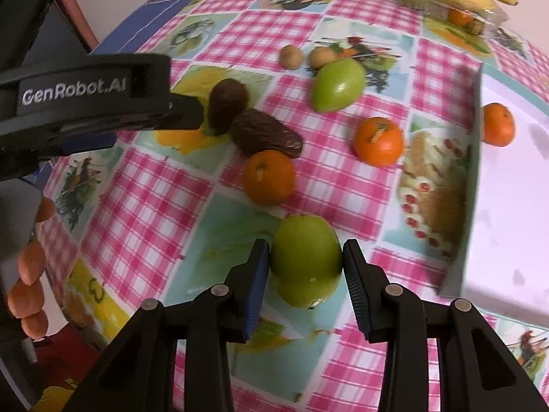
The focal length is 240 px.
Question: Do you know how wide the green fruit is?
Answer: Best guess: 33mm.

Question: depth check: the white tray vs the green fruit, which is farther
Answer: The white tray is further away.

Question: The checked tablecloth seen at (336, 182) is how far from the camera?
Answer: Roughly 167mm from the viewpoint.

Question: Please compute the straight-line distance between the green fruit seen at (305, 267) and the checked tablecloth.
Answer: 81mm

